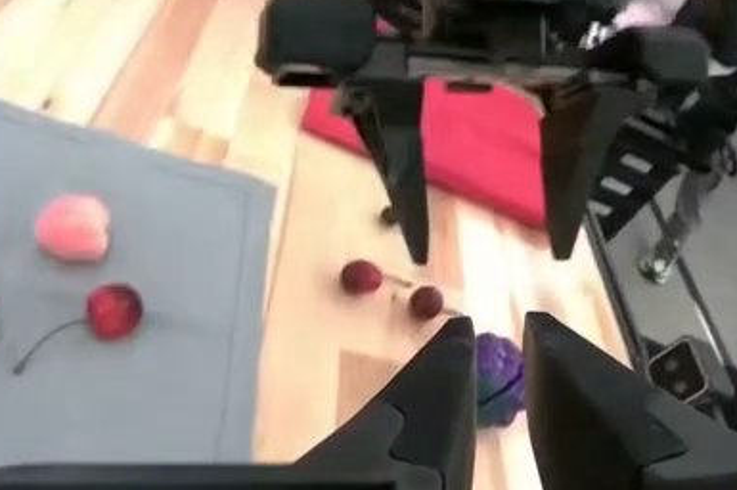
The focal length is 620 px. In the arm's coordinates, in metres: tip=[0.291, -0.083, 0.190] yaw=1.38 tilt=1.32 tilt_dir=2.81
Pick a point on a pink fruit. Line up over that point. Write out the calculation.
Pink fruit: at (71, 228)
Where the gripper would land: below the picture
Error right in the picture ~ -0.114 m
Error up in the picture ~ 0.155 m
Picture right, in the arm's axes = (cos(yaw), sin(yaw)) = (cos(1.38), sin(1.38)) = (0.190, 0.982)
Picture up, in the arm's axes = (-sin(yaw), cos(yaw)) = (-0.982, 0.190)
Move = error right * picture right + error up * picture up = -0.114 * (0.190, 0.982) + 0.155 * (-0.982, 0.190) = (-0.174, -0.082) m
Goal = tip + move = (0.291, -0.083) + (-0.174, -0.082) = (0.117, -0.165) m
Distance to move = sqrt((-0.174)**2 + (-0.082)**2) = 0.192 m
Already lined up (within 0.02 m)? 0.192 >= 0.02, so no
